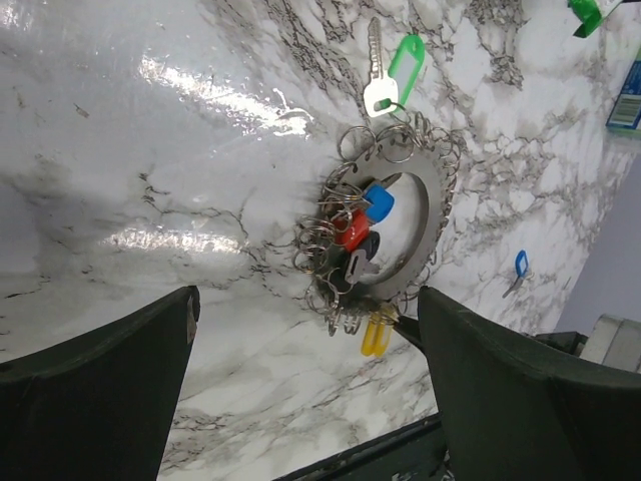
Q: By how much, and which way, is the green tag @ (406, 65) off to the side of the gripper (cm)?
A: right: 5.9 cm
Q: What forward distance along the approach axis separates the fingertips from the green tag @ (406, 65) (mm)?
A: around 164 mm
